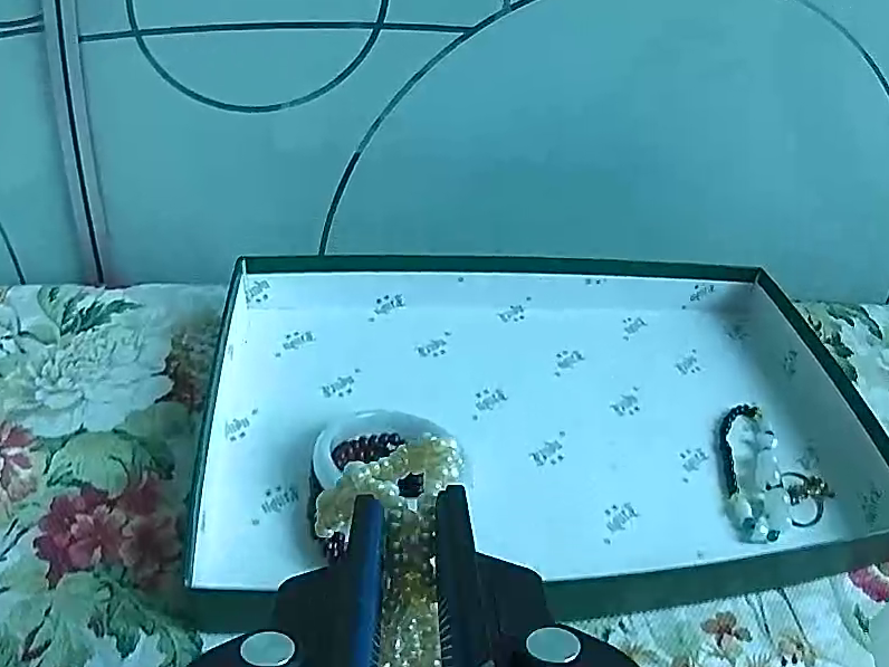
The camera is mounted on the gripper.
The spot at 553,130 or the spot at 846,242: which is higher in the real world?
The spot at 553,130

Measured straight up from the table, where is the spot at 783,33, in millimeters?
179 millimeters

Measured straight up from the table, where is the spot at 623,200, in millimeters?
44 millimeters

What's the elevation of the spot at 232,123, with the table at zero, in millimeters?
87 millimeters

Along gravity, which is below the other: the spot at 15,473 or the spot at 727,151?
The spot at 15,473

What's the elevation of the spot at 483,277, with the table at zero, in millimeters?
23 millimeters

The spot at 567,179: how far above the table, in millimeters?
56 millimeters

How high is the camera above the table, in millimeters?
239 millimeters

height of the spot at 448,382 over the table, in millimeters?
0 millimeters

